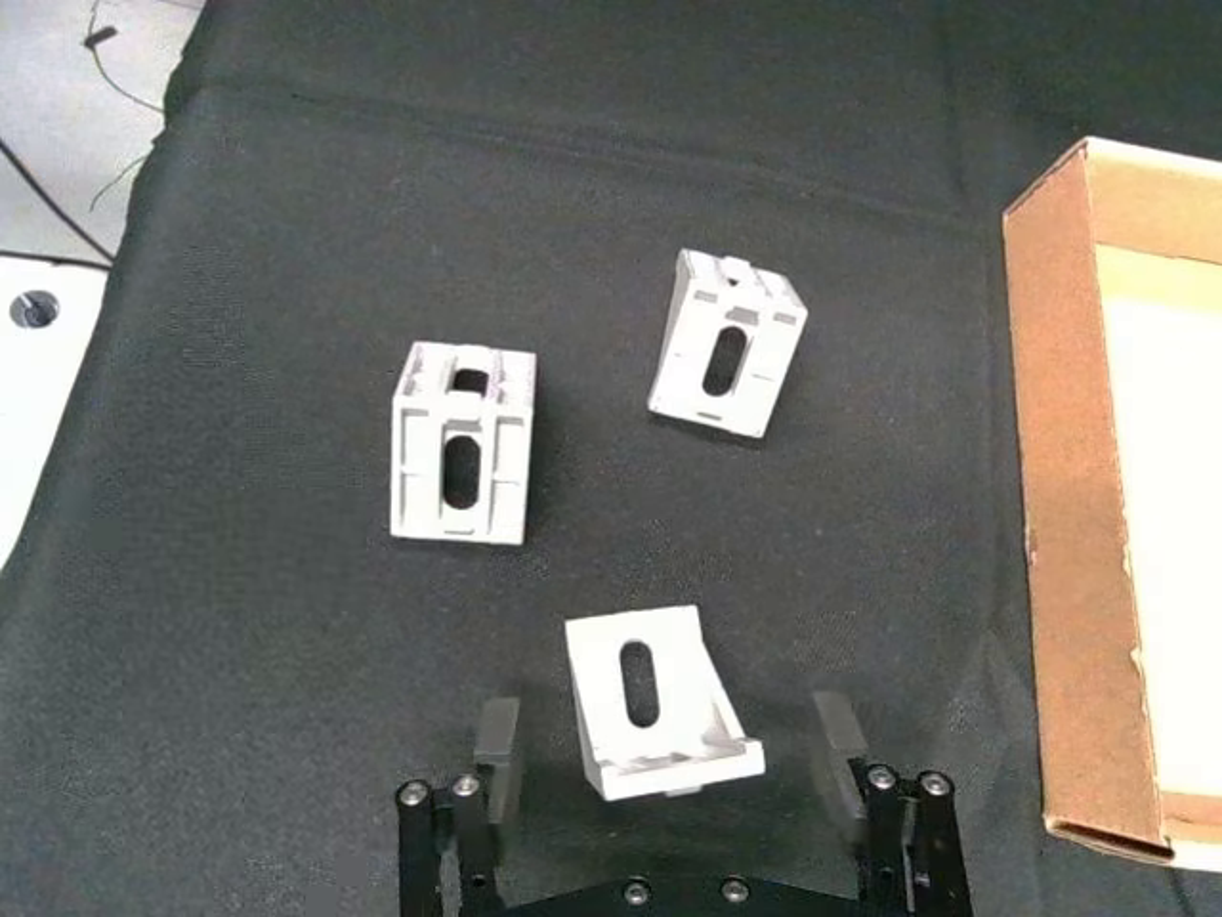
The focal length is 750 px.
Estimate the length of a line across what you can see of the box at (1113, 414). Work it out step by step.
True size ≈ 20.1 cm
Edge pixels: (1113, 142), (1113, 853)
Size in pixels = 853 - 142 = 711 px
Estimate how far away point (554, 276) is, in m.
0.229
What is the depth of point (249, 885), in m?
0.173
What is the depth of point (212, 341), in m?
0.207
